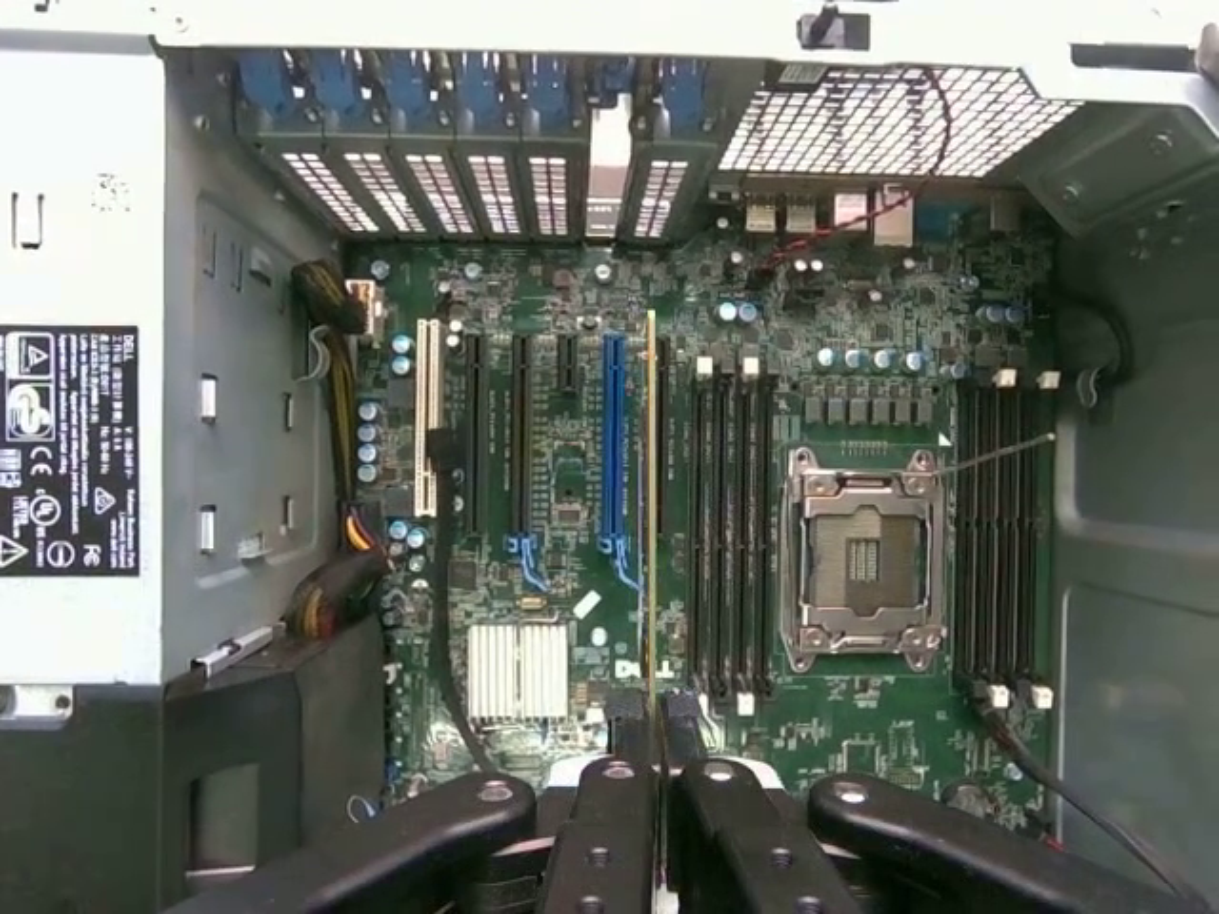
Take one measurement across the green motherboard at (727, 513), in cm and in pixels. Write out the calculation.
True span ~ 26.9 cm
Edge pixels: (366, 505), (956, 519)
Span in pixels = sqrt((956 - 366)**2 + (519 - 505)**2) = 590 px
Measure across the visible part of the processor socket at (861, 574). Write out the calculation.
True span ~ 8.4 cm
Edge pixels: (861, 471), (861, 654)
Span in pixels = 654 - 471 = 183 px
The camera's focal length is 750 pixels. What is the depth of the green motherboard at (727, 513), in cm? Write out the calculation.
Distance = focal length * true span / span in pixels = 750 * 26.9 / 590 = 34.2 cm
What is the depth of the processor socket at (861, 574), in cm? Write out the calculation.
Distance = focal length * true span / span in pixels = 750 * 8.4 / 183 = 34.4 cm
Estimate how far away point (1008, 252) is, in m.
0.350
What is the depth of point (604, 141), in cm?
23.7
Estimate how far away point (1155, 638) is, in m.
0.291
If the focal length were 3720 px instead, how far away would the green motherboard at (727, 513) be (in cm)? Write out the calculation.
Distance = focal length * true span / span in pixels = 3720 * 26.9 / 590 = 169.6 cm
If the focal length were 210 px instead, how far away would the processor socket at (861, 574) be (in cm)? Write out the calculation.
Distance = focal length * true span / span in pixels = 210 * 8.4 / 183 = 9.6 cm
